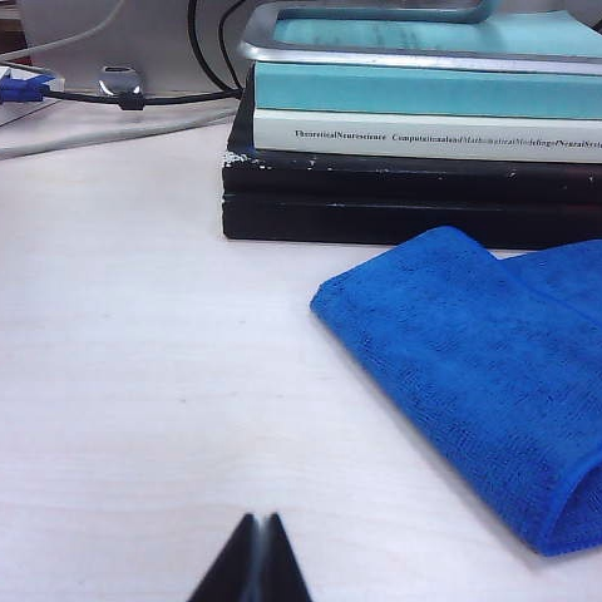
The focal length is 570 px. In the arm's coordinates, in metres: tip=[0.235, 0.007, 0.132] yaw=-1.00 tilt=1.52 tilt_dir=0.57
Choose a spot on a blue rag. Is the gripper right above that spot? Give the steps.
Blue rag: at (531, 378)
Spot straight below the gripper: below the image
Gap right in the image ≈ 0.110 m
Gap up in the image ≈ 0.148 m
Image right, in the arm's axes = (cos(yaw), sin(yaw)) = (cos(-1.00), sin(-1.00)) = (0.540, -0.841)
Image up, in the arm's axes = (-sin(yaw), cos(yaw)) = (0.841, 0.540)
Move = gap right * image right + gap up * image up = 0.110 * (0.540, -0.841) + 0.148 * (0.841, 0.540) = (0.184, -0.013) m
New position = tip + move = (0.235, 0.007) + (0.184, -0.013) = (0.419, -0.006) m
Distance to move = sqrt(0.184^2 + (-0.013)^2) = 0.184 m
Lined up (within 0.02 m)? 0.184 >= 0.02, so no
